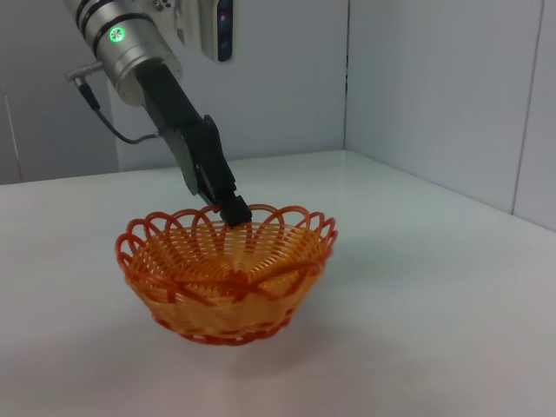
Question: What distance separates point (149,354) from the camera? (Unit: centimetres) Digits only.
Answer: 36.8

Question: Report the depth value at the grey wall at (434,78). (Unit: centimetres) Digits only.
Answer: 72.0

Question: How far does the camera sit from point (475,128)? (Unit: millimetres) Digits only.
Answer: 662

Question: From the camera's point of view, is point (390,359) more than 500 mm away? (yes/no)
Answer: no

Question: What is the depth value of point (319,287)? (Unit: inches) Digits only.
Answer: 18.1

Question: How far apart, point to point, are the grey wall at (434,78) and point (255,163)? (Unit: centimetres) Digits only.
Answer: 31.5

